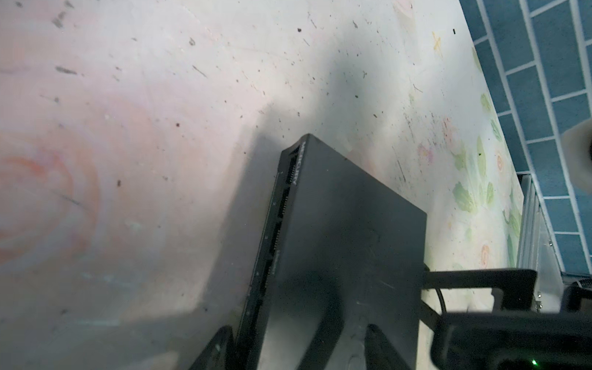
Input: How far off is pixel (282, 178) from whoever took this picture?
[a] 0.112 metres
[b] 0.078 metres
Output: [a]
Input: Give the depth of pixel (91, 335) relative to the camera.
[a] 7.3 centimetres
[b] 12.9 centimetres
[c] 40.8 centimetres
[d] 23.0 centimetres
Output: [a]
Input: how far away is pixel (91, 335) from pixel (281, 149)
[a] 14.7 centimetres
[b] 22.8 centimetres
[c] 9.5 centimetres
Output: [c]
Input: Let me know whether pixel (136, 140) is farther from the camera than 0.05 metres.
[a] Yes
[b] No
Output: [a]
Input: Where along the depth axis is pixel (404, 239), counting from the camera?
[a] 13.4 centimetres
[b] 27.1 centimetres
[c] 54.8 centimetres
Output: [a]
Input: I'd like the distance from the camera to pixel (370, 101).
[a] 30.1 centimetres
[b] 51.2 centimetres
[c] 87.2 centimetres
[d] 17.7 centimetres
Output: [d]
